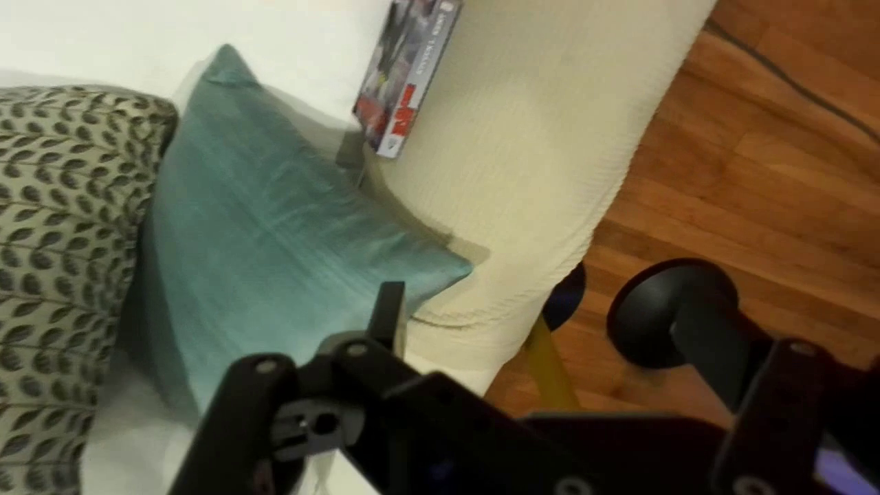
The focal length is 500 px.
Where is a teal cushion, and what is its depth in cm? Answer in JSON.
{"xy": [267, 247], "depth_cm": 47.0}
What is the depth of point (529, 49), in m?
0.44
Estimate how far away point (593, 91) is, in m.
0.45
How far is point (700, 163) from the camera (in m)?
1.17
